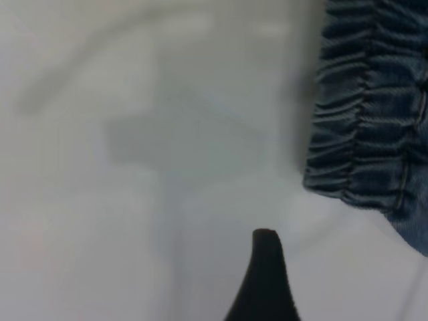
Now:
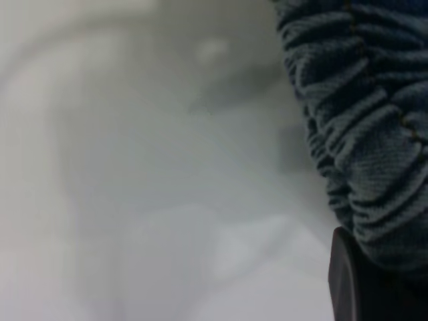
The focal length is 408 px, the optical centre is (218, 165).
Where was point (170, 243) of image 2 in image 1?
[236, 184]
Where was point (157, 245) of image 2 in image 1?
[224, 186]
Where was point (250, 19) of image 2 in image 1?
out of view
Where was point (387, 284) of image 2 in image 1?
on the gripper
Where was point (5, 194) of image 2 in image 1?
[88, 128]
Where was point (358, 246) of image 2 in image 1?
on the gripper
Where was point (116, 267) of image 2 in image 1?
[185, 204]
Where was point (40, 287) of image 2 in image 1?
[115, 218]
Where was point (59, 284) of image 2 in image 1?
[132, 217]
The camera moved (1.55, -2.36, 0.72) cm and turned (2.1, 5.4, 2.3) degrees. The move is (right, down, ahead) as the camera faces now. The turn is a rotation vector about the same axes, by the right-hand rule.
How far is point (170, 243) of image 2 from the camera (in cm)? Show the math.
Match in image 1: (236, 184)
Lens distortion: small
Without the rotation = (236, 184) rotated by (-2.1, -5.4, -2.3) degrees = (199, 199)
Parallax in y = 199 - 243 = -44 px
Pixels from centre = 199 - 165 = 34 px
Depth = (focal length · move down - pixels from centre · move ahead) / parallax = (408 · (-2.36) - 34 · 0.72) / (-44) = (-962.88 - 24.48) / (-44) = -987.36 / (-44) = 22.4 cm
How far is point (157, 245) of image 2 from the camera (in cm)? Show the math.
Match in image 1: (224, 186)
Lens distortion: small
Without the rotation = (224, 186) rotated by (-2.1, -5.4, -2.3) degrees = (187, 202)
Parallax in y = 202 - 245 = -43 px
Pixels from centre = 202 - 165 = 37 px
Depth = (focal length · move down - pixels from centre · move ahead) / parallax = (408 · (-2.36) - 37 · 0.72) / (-43) = (-962.88 - 26.64) / (-43) = -989.52 / (-43) = 23.0 cm
